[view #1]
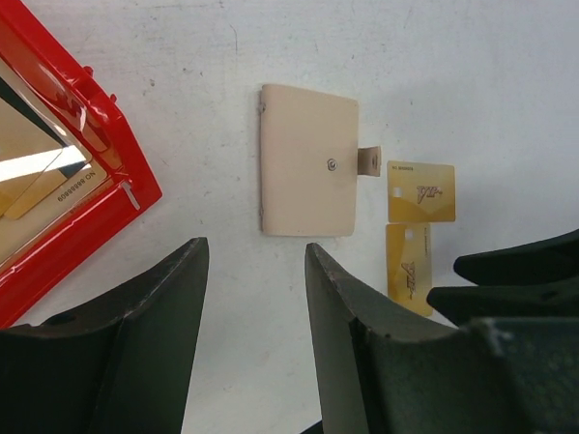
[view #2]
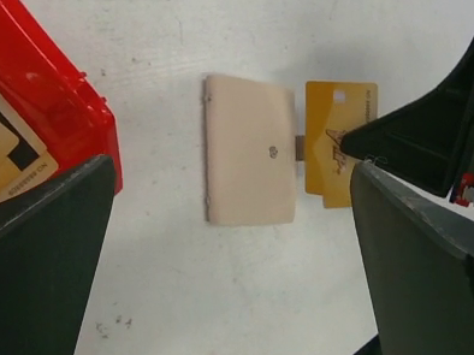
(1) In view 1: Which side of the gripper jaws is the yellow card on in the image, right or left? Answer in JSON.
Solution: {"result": "right"}
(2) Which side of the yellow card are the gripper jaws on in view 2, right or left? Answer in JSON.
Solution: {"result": "left"}
